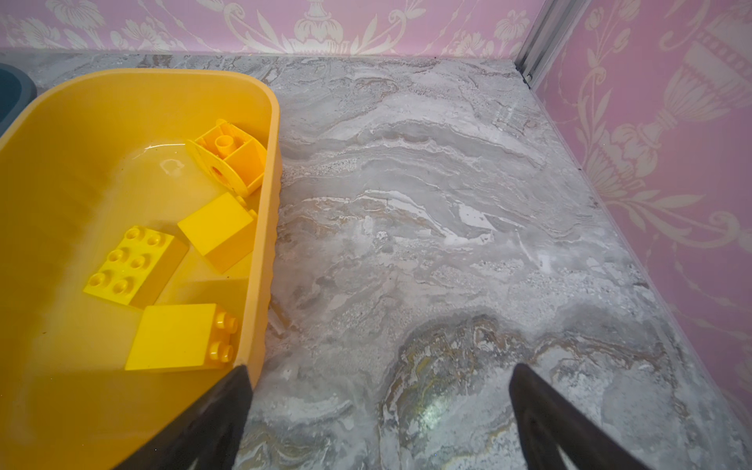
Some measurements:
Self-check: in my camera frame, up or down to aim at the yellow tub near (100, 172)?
up
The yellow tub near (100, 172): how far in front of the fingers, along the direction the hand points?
14.9cm
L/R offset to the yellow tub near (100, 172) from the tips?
22.1cm left
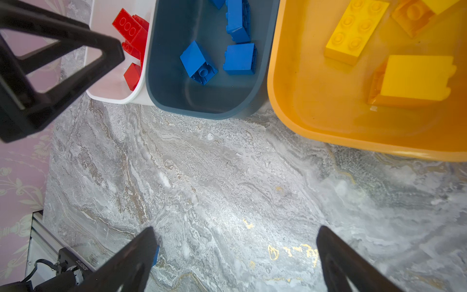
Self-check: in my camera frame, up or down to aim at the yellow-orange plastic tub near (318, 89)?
up
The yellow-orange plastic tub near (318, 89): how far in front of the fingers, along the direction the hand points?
12.9cm
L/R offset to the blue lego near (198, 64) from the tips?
4.6cm left
